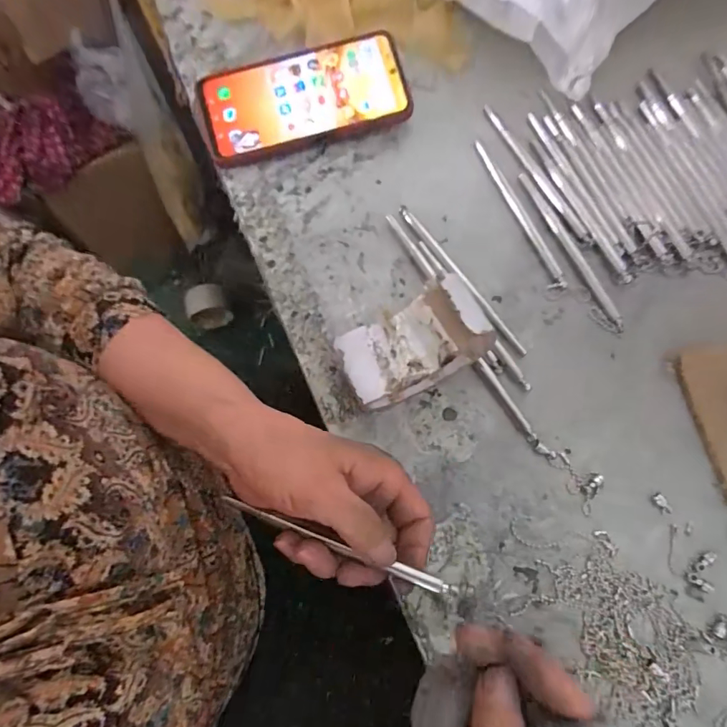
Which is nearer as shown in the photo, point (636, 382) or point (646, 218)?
point (636, 382)

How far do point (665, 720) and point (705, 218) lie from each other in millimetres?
365

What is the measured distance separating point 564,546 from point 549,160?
30.7 cm

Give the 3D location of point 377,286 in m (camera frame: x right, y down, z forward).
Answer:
(0.012, -0.055, 0.379)

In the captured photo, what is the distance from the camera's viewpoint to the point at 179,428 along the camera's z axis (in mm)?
274

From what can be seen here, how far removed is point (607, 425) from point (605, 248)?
14.1 cm

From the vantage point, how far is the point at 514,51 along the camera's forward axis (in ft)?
1.421

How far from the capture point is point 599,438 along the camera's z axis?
0.332 metres

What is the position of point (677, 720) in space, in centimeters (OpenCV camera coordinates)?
(19.9, 22.6, 26.3)

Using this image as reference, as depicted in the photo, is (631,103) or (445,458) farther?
(631,103)

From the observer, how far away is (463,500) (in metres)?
0.317

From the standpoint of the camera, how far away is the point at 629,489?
0.317 meters

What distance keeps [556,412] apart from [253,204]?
11.21 inches

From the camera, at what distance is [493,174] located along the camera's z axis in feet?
1.329

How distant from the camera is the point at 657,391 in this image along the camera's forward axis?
0.340 m

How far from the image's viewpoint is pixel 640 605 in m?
0.289

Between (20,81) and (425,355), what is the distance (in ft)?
2.733

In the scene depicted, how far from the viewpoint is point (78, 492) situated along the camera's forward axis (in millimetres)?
224

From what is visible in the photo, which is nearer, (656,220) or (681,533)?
(681,533)

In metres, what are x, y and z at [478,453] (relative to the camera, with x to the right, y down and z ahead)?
(0.083, 0.066, 0.329)

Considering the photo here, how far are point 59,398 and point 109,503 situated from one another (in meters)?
0.059

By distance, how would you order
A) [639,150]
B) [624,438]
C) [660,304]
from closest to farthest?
[624,438] < [660,304] < [639,150]

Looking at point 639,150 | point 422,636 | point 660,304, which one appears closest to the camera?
point 422,636
